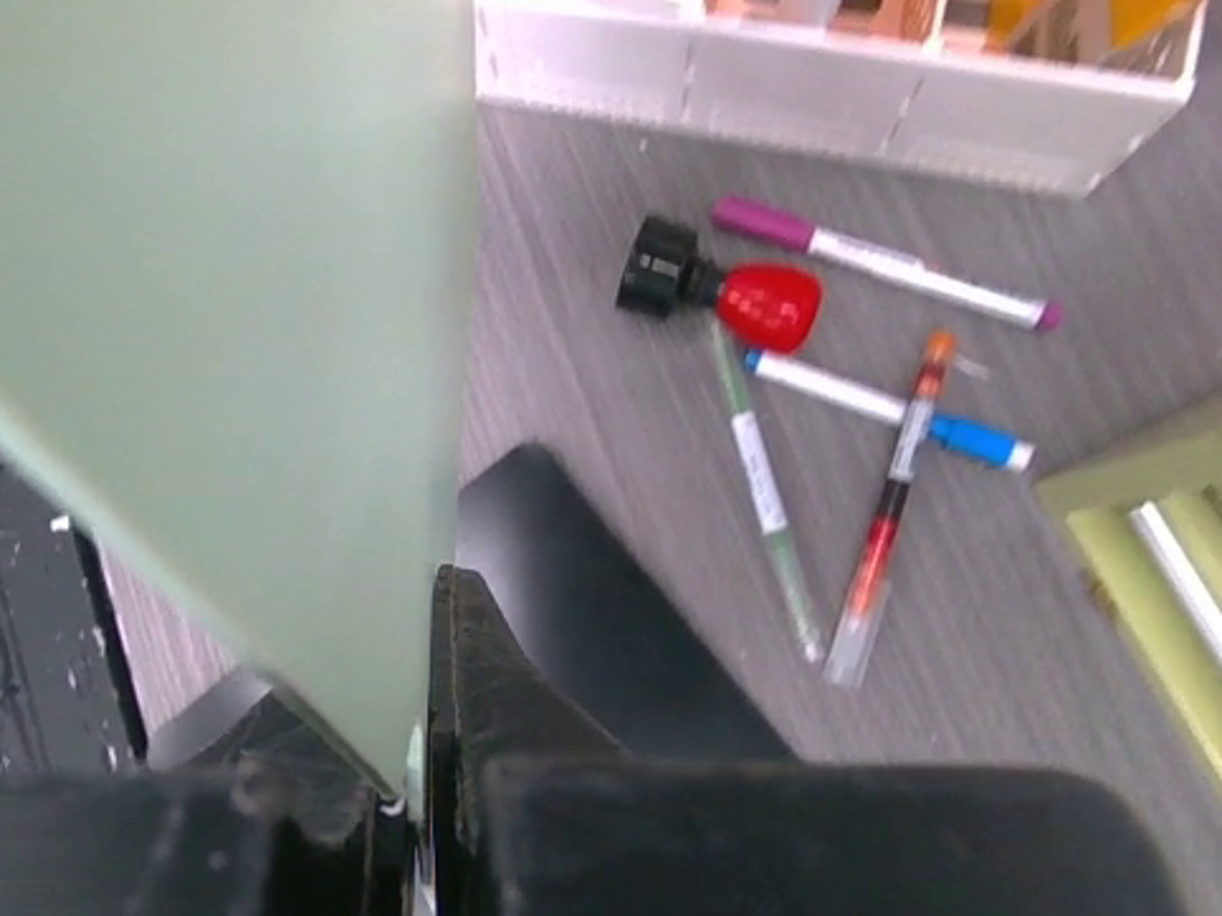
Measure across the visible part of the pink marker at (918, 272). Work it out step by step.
Physical size ~ 14.0 cm
Edge pixels: (716, 207), (1058, 318)
Apparent size = sqrt((1058 - 716)**2 + (318 - 207)**2) = 360 px
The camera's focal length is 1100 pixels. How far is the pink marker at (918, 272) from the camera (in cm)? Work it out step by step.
Distance from the camera = focal length * physical size / apparent size = 1100 * 14.0 / 360 = 42.8 cm
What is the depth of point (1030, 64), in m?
0.370
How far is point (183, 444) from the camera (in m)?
0.068
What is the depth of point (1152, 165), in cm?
43.8
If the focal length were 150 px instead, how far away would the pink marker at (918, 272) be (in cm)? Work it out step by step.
Distance from the camera = focal length * physical size / apparent size = 150 * 14.0 / 360 = 5.8 cm
